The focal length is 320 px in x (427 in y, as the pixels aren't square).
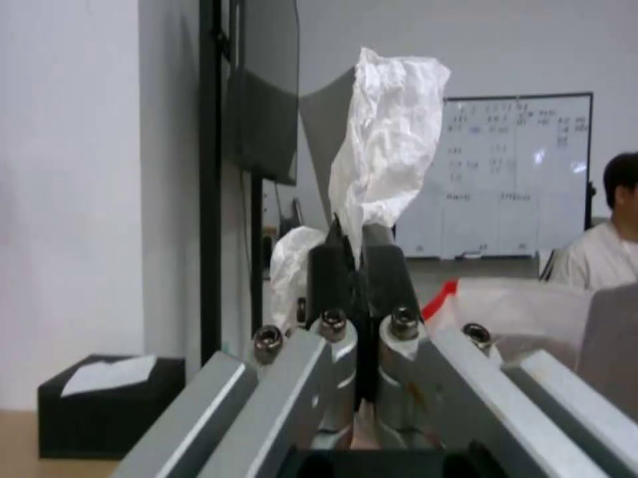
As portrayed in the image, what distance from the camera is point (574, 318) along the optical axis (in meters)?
0.227

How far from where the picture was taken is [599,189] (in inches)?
101.98

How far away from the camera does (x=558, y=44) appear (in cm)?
256.6

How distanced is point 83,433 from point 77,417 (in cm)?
2.4

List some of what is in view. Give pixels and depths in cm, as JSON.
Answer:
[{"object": "tissue", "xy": [385, 159], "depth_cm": 13.3}]

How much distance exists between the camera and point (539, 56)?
258.5cm

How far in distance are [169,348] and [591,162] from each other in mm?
3213

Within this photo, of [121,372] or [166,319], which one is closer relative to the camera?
[121,372]

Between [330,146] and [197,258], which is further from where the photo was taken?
[330,146]

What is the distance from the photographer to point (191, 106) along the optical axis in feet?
2.763

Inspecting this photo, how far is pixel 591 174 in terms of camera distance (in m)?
2.598

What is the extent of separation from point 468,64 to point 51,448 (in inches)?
118.01

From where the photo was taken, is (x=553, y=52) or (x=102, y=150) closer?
(x=102, y=150)

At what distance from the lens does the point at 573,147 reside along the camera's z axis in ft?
8.352

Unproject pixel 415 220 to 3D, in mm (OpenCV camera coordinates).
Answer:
(778, -105, 2627)

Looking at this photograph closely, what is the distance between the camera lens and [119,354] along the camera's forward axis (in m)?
0.660

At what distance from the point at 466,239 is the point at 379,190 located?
2.738 meters

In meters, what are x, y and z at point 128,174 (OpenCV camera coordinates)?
(-0.383, -0.096, 0.644)
